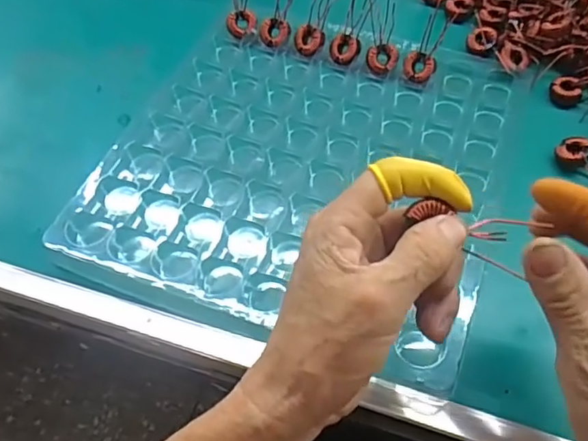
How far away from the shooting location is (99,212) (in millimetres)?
408

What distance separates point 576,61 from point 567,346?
1.024 feet

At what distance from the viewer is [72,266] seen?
384 millimetres

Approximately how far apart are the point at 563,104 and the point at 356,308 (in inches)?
12.87

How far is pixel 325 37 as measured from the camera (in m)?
0.480

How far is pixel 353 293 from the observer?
0.222 meters

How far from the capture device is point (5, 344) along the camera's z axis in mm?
1158

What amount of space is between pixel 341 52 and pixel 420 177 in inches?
10.26

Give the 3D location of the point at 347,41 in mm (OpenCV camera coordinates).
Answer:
(47, -156, 474)

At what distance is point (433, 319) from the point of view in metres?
0.253

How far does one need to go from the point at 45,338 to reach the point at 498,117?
1.024m

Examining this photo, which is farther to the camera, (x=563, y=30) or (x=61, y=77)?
(x=61, y=77)

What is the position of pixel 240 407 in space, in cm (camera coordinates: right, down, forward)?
(-2.2, 8.0, 24.0)

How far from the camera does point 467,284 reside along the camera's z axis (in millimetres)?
344

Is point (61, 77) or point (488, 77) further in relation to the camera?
point (61, 77)

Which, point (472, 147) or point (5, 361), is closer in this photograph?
point (472, 147)

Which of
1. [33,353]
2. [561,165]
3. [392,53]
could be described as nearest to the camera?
[561,165]

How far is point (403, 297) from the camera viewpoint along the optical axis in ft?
0.728

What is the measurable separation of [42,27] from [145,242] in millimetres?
287

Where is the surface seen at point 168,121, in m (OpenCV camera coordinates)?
(-0.100, -0.079, 0.445)

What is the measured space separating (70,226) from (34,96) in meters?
0.167

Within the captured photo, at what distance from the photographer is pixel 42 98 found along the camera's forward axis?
492 millimetres

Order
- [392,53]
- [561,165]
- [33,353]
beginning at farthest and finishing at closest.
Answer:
[33,353], [392,53], [561,165]
